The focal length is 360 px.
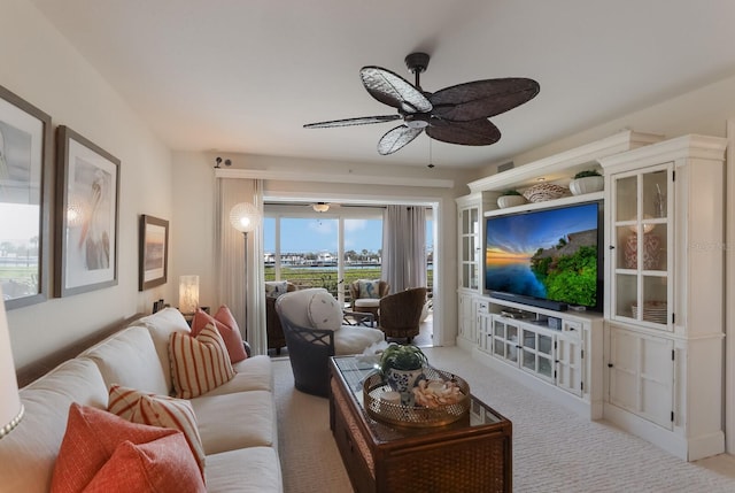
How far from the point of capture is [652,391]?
253 cm

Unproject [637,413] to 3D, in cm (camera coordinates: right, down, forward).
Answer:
(196, 121, 263)

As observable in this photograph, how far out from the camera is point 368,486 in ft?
5.74

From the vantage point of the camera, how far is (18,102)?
1.50 metres

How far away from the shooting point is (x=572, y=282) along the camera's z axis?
323 centimetres

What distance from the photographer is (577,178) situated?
10.4 ft

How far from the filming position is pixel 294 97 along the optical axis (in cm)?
268

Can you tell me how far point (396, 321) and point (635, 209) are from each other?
3243mm

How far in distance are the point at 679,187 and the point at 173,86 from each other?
3.45 metres

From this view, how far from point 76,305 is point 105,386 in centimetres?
89

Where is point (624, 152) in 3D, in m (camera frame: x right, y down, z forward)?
(1.89, -0.69, 2.67)

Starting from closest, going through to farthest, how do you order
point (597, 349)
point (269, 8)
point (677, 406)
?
point (269, 8) < point (677, 406) < point (597, 349)

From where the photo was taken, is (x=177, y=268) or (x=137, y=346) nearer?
(x=137, y=346)

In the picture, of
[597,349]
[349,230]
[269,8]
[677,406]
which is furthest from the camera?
[349,230]

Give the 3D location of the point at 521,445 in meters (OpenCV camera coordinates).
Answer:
(1.06, 1.36, 2.48)

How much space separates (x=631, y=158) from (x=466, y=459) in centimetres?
237

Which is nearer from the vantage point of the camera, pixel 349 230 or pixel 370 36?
pixel 370 36

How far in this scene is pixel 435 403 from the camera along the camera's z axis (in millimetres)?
1799

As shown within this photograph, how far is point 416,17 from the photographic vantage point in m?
1.77

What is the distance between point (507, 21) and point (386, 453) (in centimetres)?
211

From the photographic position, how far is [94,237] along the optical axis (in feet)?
7.27

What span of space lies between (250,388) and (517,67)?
2635mm

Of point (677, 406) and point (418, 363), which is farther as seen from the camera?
point (677, 406)
